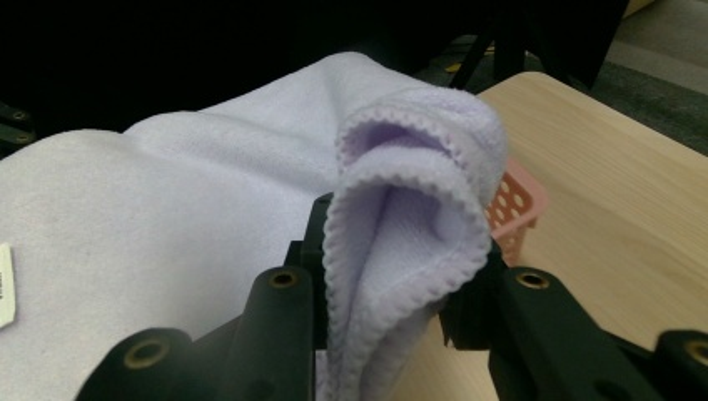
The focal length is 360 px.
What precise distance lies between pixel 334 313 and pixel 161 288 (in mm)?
90

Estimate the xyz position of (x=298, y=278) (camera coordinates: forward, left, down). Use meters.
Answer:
(0.071, 0.011, 0.015)

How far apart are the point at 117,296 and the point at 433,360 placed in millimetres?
214

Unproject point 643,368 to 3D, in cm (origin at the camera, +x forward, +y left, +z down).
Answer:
(6.1, -4.9, 2.9)

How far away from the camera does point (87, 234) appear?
0.468 ft

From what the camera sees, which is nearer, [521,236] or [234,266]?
[234,266]

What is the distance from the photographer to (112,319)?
124 mm

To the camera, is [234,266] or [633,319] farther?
[633,319]

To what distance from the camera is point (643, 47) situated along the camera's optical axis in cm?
135.5

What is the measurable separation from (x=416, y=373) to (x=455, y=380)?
0.027m

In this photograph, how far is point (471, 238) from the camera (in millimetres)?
67

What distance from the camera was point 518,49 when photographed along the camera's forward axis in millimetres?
1312

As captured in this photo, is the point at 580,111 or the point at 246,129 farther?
the point at 580,111

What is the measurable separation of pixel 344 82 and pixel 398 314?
0.113 metres

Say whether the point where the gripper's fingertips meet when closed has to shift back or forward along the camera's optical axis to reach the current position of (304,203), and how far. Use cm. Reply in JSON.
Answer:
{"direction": "forward", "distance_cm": 4.9}

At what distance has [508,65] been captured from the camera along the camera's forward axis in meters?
1.367

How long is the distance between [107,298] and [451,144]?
0.131m

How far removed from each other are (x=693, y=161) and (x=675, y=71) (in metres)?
1.301

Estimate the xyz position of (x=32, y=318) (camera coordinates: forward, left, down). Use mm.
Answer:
(120, 106, 39)

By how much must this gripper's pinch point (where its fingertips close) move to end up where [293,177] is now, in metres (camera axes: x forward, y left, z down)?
(0.051, 0.036, -0.016)

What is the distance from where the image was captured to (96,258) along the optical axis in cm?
13.7

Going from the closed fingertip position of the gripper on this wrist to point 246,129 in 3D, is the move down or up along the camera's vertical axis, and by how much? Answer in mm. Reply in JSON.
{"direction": "up", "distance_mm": 39}

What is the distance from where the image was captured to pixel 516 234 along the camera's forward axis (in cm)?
24.7

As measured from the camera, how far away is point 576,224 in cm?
30.3

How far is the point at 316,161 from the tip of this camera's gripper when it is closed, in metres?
0.059

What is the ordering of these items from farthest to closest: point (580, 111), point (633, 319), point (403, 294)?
point (580, 111) → point (633, 319) → point (403, 294)

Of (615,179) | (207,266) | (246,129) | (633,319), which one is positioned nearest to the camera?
(207,266)
